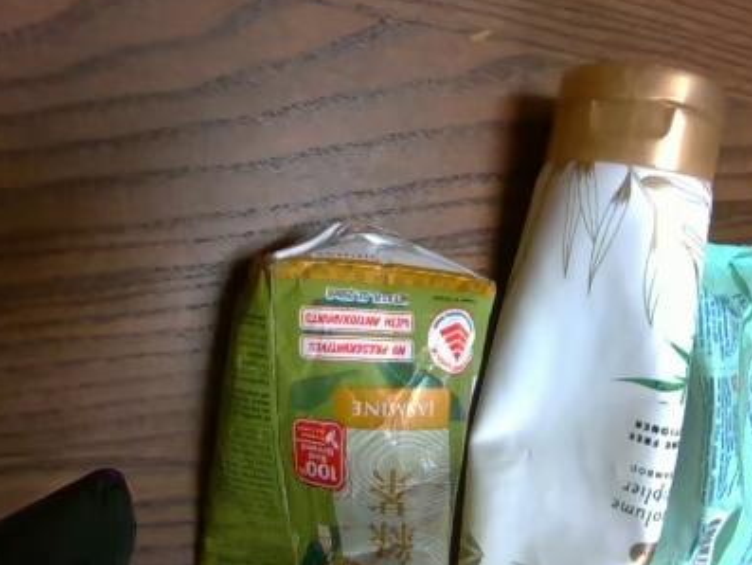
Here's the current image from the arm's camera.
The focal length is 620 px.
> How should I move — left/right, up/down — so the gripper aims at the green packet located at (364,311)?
left: 1.7 cm, up: 0.9 cm
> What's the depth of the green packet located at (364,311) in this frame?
roughly 13.3 cm
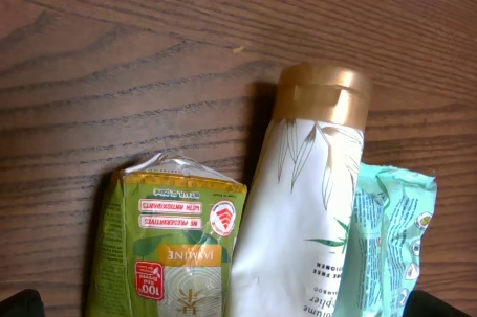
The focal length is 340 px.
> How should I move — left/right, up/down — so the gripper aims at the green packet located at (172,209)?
left: 1.7 cm, up: 0.7 cm
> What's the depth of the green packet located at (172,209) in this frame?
roughly 13.2 cm
